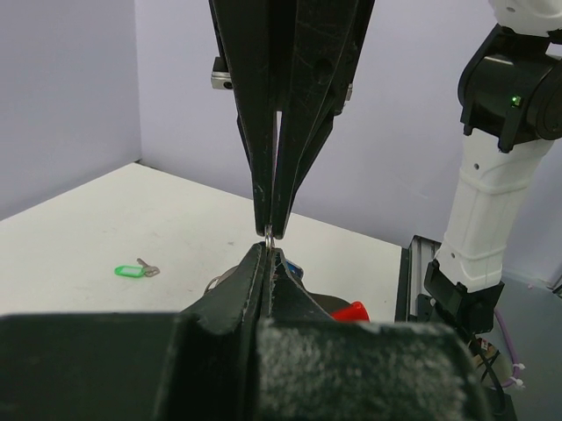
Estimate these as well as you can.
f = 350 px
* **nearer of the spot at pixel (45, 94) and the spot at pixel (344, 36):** The spot at pixel (344, 36).
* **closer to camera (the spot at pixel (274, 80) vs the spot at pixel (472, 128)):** The spot at pixel (274, 80).
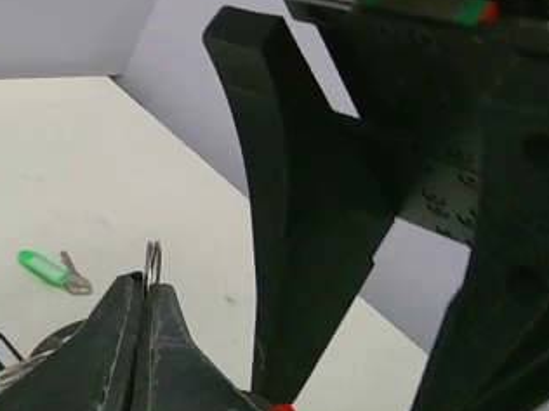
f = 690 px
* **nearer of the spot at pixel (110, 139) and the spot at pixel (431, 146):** The spot at pixel (431, 146).
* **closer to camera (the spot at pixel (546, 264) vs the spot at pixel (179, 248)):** The spot at pixel (546, 264).
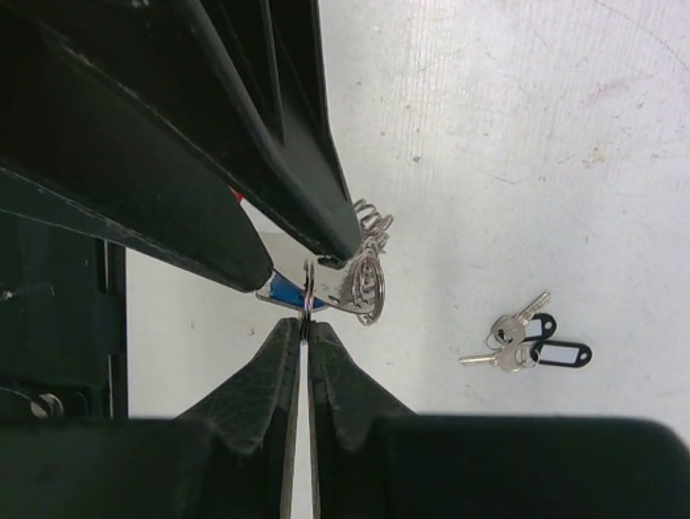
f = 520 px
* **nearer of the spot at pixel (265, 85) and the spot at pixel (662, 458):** The spot at pixel (662, 458).
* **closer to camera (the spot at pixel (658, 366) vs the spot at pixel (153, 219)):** The spot at pixel (153, 219).
